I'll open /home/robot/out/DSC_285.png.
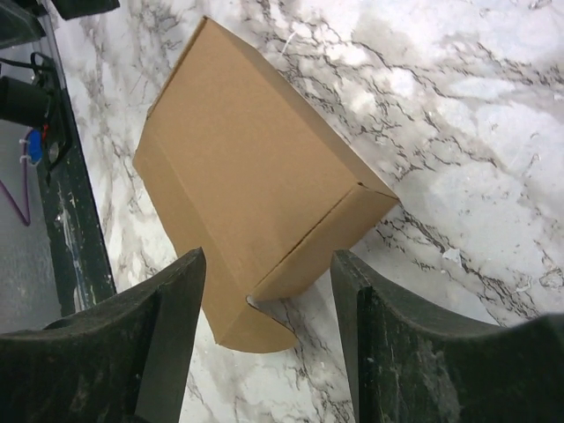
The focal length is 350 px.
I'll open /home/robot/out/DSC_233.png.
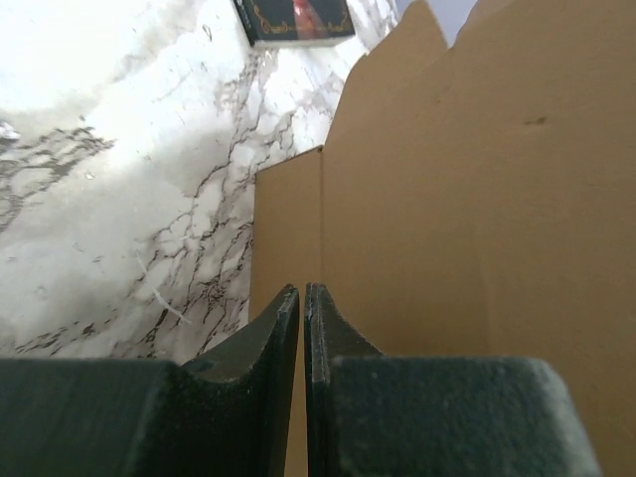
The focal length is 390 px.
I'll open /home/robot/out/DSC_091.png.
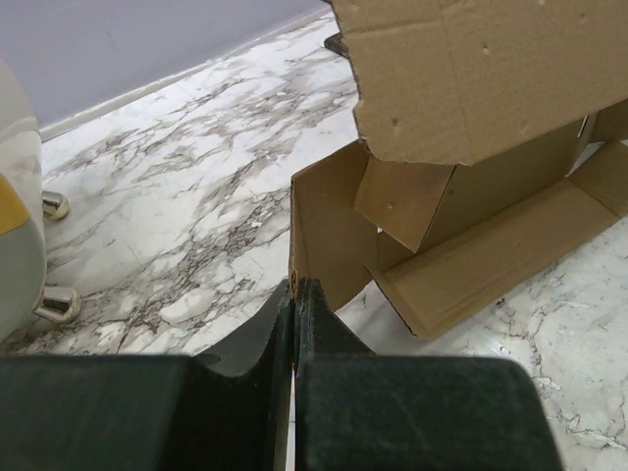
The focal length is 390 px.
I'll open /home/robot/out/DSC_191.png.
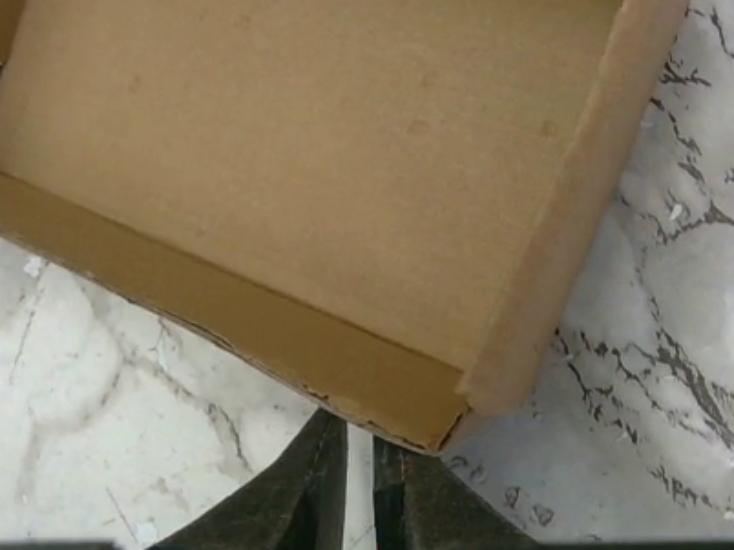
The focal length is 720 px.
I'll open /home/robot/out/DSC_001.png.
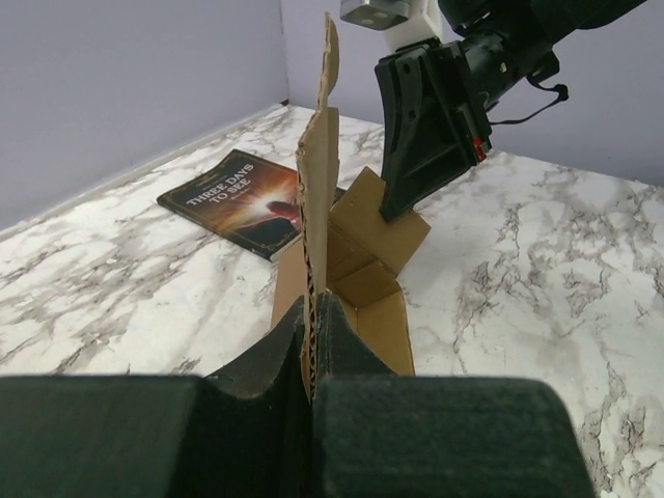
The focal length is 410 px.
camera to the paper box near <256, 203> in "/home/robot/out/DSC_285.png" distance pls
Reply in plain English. The camera sees the paper box near <256, 203> in "/home/robot/out/DSC_285.png" at a depth of 20.0 centimetres.
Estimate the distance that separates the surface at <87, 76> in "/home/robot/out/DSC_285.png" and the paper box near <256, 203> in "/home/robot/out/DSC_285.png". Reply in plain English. Straight-line distance, the surface at <87, 76> in "/home/robot/out/DSC_285.png" to the paper box near <256, 203> in "/home/robot/out/DSC_285.png": 42.0 centimetres.
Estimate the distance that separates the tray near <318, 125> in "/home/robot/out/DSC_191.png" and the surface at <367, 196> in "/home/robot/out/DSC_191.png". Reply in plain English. Measured in 3D, the distance from the tray near <318, 125> in "/home/robot/out/DSC_191.png" to the surface at <367, 196> in "/home/robot/out/DSC_191.png" is 2.2 centimetres.
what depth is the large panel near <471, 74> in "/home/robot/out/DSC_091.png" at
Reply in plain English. Relative to the camera, the large panel near <471, 74> in "/home/robot/out/DSC_091.png" sits at a depth of 12.3 centimetres.
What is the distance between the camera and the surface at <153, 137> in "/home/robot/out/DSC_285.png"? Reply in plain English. The range from the camera to the surface at <153, 137> in "/home/robot/out/DSC_285.png" is 27.3 centimetres.
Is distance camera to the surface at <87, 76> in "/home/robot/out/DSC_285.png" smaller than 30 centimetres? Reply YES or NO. NO
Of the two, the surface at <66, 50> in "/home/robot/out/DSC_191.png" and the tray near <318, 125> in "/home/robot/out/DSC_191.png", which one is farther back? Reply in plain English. Given the surface at <66, 50> in "/home/robot/out/DSC_191.png" and the tray near <318, 125> in "/home/robot/out/DSC_191.png", the farther one from the lens is the surface at <66, 50> in "/home/robot/out/DSC_191.png".
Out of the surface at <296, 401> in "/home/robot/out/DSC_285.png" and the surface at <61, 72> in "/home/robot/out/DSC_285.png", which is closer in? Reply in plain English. Of the surface at <61, 72> in "/home/robot/out/DSC_285.png" and the surface at <296, 401> in "/home/robot/out/DSC_285.png", the one nearer the lens is the surface at <296, 401> in "/home/robot/out/DSC_285.png".
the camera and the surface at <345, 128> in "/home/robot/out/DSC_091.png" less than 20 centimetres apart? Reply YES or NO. NO
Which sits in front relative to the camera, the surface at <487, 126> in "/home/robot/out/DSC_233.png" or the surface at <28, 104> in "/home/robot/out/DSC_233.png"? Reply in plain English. Between the surface at <487, 126> in "/home/robot/out/DSC_233.png" and the surface at <28, 104> in "/home/robot/out/DSC_233.png", the one more in the foreground is the surface at <487, 126> in "/home/robot/out/DSC_233.png".
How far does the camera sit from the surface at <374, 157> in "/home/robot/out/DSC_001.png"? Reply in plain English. The distance between the lens and the surface at <374, 157> in "/home/robot/out/DSC_001.png" is 64.5 centimetres.
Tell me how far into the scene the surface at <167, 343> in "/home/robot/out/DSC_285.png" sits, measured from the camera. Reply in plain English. In camera coordinates, the surface at <167, 343> in "/home/robot/out/DSC_285.png" has a depth of 9.9 centimetres.
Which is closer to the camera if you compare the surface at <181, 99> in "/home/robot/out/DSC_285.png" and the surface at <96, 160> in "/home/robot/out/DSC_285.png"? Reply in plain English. The nearer to the camera, of the surface at <181, 99> in "/home/robot/out/DSC_285.png" and the surface at <96, 160> in "/home/robot/out/DSC_285.png", is the surface at <181, 99> in "/home/robot/out/DSC_285.png".
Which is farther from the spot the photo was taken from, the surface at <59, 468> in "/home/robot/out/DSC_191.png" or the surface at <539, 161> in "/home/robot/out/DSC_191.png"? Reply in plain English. Between the surface at <59, 468> in "/home/robot/out/DSC_191.png" and the surface at <539, 161> in "/home/robot/out/DSC_191.png", the one lying at greater depth is the surface at <59, 468> in "/home/robot/out/DSC_191.png".
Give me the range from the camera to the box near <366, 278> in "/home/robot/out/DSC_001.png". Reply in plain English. The distance from the camera to the box near <366, 278> in "/home/robot/out/DSC_001.png" is 33.9 centimetres.
